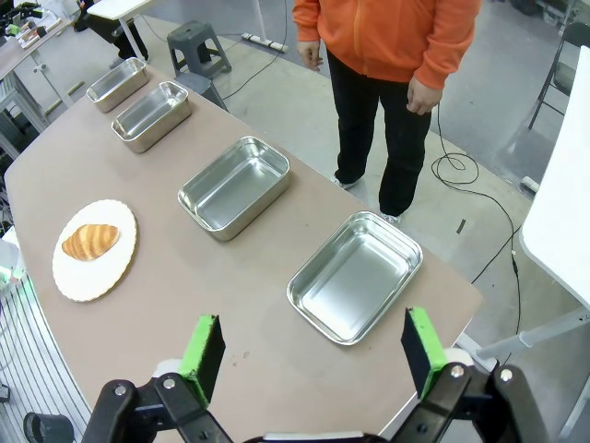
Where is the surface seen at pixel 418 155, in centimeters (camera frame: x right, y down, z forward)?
(44.1, -26.2, 112.8)

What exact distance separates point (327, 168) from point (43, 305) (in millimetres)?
1458

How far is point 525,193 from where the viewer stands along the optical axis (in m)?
1.501

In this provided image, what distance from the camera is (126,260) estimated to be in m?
0.552

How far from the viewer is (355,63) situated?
822 mm

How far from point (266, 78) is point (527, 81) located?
1.983 meters

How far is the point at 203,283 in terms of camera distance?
530 mm

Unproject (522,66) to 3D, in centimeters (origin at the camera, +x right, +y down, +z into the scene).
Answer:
(181.5, -129.0, 200.5)

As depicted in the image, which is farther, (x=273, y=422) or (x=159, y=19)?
(x=159, y=19)

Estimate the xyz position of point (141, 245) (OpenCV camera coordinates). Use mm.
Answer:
(-289, 31, 581)

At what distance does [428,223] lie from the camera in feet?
4.919

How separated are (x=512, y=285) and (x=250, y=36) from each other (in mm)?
2570

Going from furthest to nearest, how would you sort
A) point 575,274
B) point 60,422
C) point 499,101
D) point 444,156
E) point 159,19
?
point 159,19, point 499,101, point 444,156, point 60,422, point 575,274

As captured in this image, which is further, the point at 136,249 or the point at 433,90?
the point at 433,90

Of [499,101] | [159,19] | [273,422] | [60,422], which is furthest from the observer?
[159,19]

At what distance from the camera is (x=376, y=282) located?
1.640 feet

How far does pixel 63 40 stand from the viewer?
3.094 m

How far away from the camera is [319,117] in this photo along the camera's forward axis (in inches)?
75.76

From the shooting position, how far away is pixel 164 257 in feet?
1.845

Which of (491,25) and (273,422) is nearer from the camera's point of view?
(273,422)

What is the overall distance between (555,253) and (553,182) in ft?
0.551

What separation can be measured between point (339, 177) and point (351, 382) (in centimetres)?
124.7

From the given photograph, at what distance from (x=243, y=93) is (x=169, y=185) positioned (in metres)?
1.715
